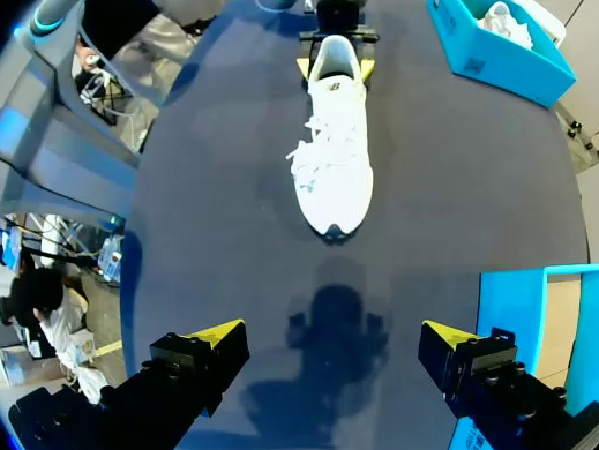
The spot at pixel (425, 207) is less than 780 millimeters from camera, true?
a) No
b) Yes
b
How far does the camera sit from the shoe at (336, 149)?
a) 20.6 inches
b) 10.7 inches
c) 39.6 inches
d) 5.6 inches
b
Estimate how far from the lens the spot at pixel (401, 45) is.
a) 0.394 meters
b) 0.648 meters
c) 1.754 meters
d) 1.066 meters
a
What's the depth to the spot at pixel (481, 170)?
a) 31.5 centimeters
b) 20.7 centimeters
a
